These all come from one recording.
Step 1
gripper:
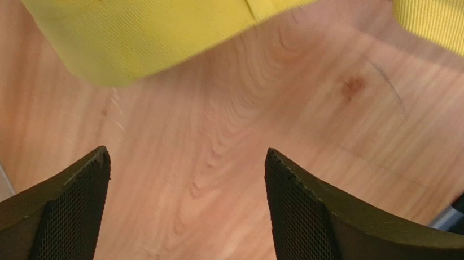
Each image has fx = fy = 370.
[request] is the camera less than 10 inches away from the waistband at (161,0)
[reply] yes
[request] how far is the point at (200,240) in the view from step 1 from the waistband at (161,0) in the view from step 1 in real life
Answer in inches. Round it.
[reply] 8
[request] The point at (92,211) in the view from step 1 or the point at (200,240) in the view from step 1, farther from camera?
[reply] point at (200,240) in the view from step 1
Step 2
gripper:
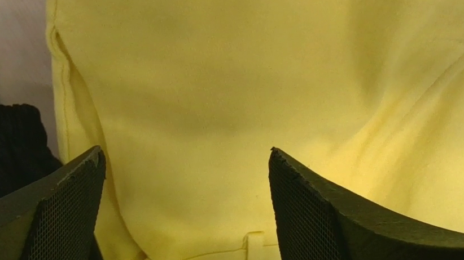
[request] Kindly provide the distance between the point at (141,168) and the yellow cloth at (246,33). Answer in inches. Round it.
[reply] 4
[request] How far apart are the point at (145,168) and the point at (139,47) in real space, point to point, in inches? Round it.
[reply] 3
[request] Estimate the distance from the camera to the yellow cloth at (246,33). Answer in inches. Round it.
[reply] 8
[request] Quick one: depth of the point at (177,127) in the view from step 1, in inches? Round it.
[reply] 10
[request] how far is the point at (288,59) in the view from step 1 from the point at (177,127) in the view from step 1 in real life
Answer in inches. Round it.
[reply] 3
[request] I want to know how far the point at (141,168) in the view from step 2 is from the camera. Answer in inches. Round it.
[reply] 9
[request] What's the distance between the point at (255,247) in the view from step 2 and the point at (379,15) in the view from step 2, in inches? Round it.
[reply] 6
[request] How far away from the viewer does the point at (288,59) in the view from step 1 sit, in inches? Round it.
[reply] 9
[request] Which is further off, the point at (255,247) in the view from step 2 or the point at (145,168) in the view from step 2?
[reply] point at (255,247) in the view from step 2
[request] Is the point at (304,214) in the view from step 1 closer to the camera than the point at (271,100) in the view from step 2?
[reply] yes
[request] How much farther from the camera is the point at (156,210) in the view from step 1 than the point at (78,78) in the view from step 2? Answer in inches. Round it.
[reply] 4
